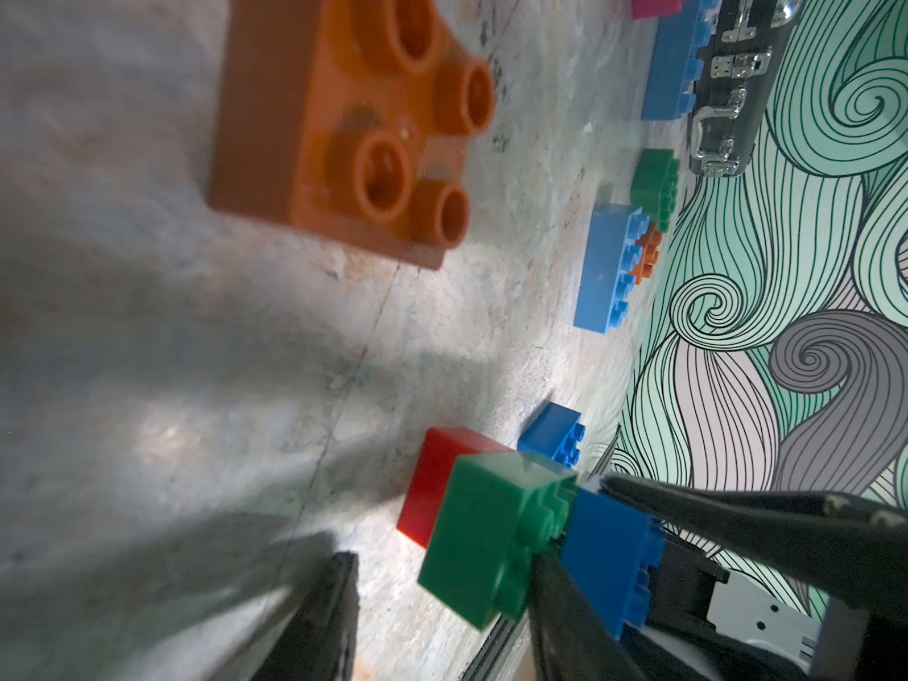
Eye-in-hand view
Q: Suppose you drive the end effector forward by 3.7 centimeters. Would you still come up short of the red brick at (434, 478)?
Options: Yes | No
A: No
Q: The red brick at (434, 478): lateral and vertical shift needed to align the TCP? (in cm)
A: 0.2 centimeters to the left, 0.2 centimeters up
